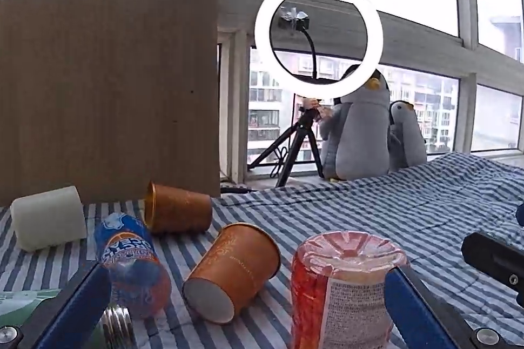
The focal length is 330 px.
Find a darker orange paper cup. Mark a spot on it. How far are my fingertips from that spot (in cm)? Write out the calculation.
Where the fingertips would meet: at (247, 252), depth ≈ 13.1 cm
Darker orange paper cup: at (176, 209), depth ≈ 42.4 cm
Ahead = object depth − fingertip depth = 42.4 − 13.1 = 29.3 cm
Right of the fingertips ≈ -9.2 cm
Down from the fingertips ≈ 2.2 cm
Distance = √(ahead² + right² + down²) = √(29.3² + (-9.2)² + 2.2²) = 30.8 cm
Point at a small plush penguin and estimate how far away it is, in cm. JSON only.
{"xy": [409, 135], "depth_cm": 83.1}
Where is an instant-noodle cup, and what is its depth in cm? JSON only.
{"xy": [341, 316], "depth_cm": 18.5}
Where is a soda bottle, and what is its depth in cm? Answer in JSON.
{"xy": [133, 267], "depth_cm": 26.1}
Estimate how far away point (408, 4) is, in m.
0.886
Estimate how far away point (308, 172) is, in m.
0.829
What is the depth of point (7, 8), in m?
0.457
